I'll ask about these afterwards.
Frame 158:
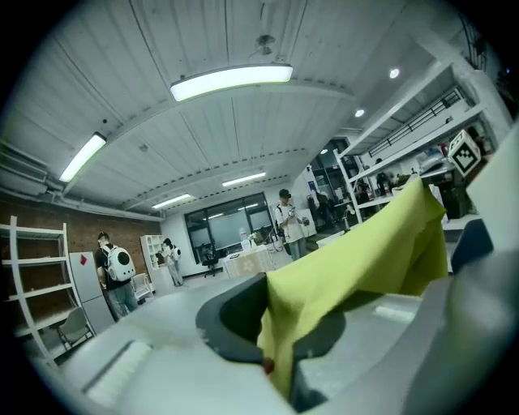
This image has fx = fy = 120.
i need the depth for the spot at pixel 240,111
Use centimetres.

145 cm

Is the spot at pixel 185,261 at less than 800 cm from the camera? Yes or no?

Yes

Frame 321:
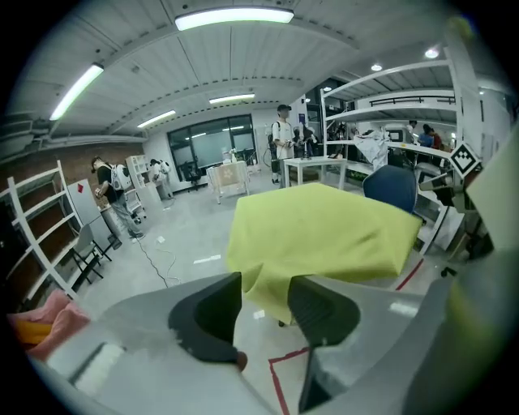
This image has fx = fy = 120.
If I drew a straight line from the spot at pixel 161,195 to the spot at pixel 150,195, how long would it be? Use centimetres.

61 cm

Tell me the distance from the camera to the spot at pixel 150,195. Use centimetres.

315 cm

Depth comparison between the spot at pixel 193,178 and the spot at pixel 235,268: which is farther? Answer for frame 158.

The spot at pixel 193,178

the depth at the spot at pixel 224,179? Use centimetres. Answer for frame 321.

233 cm

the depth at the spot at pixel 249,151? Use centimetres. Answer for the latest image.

455 cm

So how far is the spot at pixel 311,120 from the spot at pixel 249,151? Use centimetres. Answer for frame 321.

320 cm

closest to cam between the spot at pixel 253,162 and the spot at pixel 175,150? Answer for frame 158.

The spot at pixel 175,150

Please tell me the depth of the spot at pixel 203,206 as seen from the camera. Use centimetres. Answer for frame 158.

422 cm

